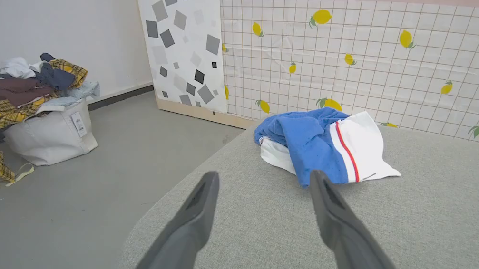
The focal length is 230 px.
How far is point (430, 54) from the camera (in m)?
0.788
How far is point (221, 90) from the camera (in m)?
1.254
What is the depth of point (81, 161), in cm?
110.4
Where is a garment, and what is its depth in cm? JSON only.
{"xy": [328, 140], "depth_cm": 34.5}
